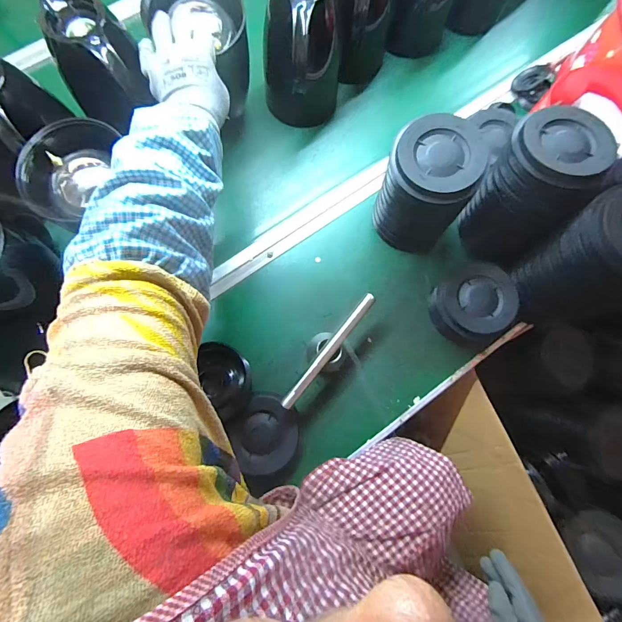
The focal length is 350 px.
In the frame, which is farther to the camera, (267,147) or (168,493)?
(267,147)

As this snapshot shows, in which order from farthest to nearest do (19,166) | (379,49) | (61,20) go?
(379,49)
(61,20)
(19,166)

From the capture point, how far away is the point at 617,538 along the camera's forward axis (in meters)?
0.585

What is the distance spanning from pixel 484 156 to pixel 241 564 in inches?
18.80

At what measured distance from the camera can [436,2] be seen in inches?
23.22

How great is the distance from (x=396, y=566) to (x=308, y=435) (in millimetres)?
194

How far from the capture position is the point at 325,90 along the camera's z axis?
57.9 cm

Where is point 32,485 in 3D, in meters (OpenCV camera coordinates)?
(-0.129, 0.081, 0.162)

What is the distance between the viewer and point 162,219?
0.967 feet

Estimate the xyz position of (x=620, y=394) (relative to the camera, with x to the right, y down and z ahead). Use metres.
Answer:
(0.551, 0.148, 0.621)

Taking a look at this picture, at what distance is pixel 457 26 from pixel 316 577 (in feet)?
3.013

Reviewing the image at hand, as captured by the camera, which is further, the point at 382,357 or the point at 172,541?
the point at 382,357

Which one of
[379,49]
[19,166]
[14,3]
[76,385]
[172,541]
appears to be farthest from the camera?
[14,3]

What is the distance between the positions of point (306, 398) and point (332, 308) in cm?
15.0

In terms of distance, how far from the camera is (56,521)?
0.155 m

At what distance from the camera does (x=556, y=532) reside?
21.60 inches

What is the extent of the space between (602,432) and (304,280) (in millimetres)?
579

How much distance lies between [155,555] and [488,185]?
21.77 inches

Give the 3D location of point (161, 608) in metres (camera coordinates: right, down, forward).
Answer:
(-0.065, 0.129, 0.152)

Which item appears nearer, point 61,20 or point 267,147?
point 61,20

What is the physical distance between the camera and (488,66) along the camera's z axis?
0.684 metres

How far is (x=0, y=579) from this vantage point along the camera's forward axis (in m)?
0.139

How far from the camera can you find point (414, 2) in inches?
23.52
